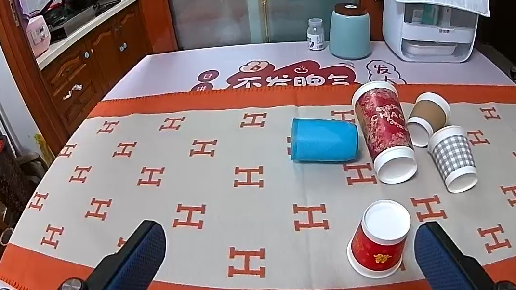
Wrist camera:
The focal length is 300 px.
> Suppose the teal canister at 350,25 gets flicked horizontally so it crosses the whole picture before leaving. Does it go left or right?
Left.
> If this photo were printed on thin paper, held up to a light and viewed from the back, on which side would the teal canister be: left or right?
Left.
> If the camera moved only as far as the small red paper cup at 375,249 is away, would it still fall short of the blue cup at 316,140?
Yes.
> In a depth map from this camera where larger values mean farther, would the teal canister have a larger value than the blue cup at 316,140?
Yes.
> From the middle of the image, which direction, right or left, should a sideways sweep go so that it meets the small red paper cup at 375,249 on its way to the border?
Right.
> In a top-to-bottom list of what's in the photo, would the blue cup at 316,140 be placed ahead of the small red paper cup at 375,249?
Yes.
